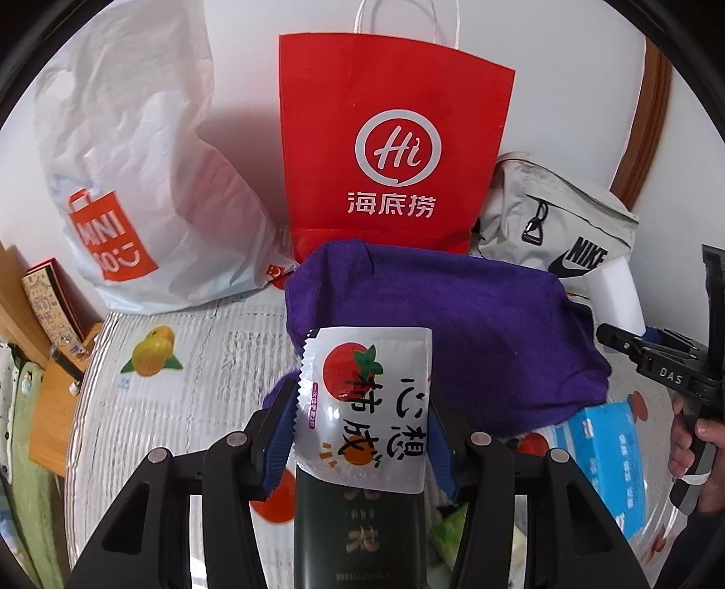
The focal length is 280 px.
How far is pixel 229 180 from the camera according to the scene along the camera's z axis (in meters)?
0.222

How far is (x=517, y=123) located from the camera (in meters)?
0.314

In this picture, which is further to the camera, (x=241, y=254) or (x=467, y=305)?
(x=467, y=305)

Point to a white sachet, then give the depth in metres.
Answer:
(368, 403), 0.095 metres

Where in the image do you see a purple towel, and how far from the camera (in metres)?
(456,326), 0.297 metres

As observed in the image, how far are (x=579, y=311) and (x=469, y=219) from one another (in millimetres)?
191

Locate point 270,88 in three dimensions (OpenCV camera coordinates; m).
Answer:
(-0.108, -0.281, 0.247)

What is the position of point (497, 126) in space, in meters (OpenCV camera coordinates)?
(0.142, -0.192, 0.210)

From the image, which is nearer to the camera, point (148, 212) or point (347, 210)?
point (148, 212)

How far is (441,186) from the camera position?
0.871ft

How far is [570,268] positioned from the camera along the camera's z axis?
1.053 ft

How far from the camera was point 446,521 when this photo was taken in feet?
0.512

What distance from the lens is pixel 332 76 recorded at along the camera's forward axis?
0.174 meters

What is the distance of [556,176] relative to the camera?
0.903ft

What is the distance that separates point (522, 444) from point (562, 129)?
0.516m

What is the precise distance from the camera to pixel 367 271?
1.066 feet

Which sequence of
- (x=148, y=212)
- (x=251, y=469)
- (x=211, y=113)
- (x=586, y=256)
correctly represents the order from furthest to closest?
(x=586, y=256), (x=211, y=113), (x=148, y=212), (x=251, y=469)

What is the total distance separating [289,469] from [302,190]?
26.6 centimetres

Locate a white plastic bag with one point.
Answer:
(136, 173)

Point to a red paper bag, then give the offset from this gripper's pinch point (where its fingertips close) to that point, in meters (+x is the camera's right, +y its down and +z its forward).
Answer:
(394,135), offset (0.035, -0.204, 0.091)

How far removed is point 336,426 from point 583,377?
0.303 m

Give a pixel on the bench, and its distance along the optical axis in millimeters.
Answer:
(181, 407), 213 millimeters
